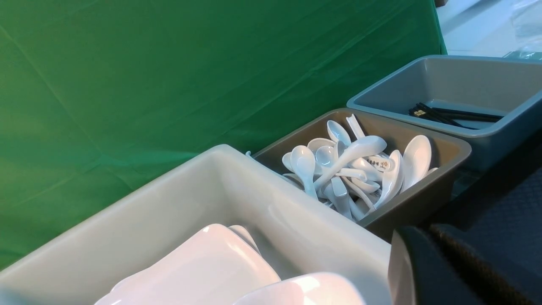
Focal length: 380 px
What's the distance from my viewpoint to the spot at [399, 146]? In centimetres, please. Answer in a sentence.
The camera sees the spot at [399, 146] at a depth of 61.9 cm.
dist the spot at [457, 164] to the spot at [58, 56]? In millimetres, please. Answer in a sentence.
From the spot at [457, 164] to the spot at [58, 56] it is 541 mm.
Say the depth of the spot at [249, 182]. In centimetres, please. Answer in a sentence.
The distance from the camera to the spot at [249, 182] is 54.8 cm.
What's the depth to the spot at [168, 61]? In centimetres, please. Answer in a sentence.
In camera coordinates, the spot at [168, 61] has a depth of 58.2 cm.
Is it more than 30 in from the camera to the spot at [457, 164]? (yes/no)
No
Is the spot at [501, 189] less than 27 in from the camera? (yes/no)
Yes
